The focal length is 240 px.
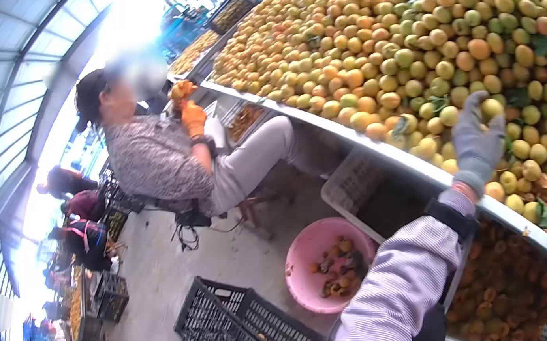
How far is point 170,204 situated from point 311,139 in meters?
0.547

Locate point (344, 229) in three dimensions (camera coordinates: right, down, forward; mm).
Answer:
(268, 222, 870)

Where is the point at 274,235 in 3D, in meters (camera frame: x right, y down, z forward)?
(0.002, 0.303, 1.113)

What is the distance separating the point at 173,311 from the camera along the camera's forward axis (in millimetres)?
1279

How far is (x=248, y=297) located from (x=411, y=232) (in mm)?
953

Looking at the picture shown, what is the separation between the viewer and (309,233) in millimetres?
901

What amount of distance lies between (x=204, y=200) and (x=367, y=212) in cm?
62.4

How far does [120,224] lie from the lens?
2.450 metres

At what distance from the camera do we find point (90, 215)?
229.6 cm

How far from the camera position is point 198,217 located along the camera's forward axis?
91.5 cm

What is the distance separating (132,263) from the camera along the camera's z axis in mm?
1903

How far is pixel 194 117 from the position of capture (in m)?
0.831

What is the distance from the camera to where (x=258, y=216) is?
123.0cm

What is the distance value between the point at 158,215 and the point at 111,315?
1114mm

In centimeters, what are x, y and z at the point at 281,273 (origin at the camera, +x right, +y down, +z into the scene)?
(2.8, 44.5, 98.6)

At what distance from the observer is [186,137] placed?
0.812 metres

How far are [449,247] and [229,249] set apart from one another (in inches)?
47.08

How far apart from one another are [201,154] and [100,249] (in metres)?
2.067
